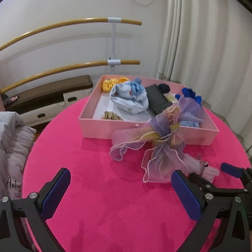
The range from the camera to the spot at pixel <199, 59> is 92.1 cm.
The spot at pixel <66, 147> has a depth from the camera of 22.1 cm.
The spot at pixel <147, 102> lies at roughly 26.0 cm from the camera.
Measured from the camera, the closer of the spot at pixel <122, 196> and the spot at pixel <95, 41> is the spot at pixel <122, 196>.
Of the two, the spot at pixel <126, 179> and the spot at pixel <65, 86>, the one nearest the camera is the spot at pixel <126, 179>.
